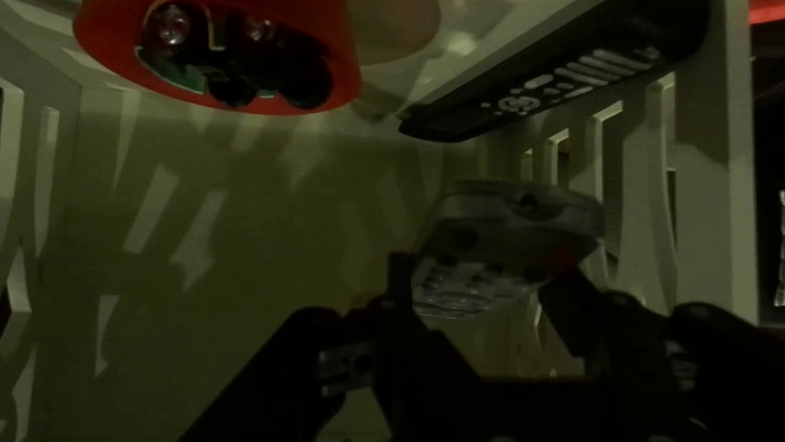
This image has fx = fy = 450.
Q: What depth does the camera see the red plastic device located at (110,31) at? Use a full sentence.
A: Along the camera's viewing axis, the red plastic device located at (110,31) is 0.183 metres out.
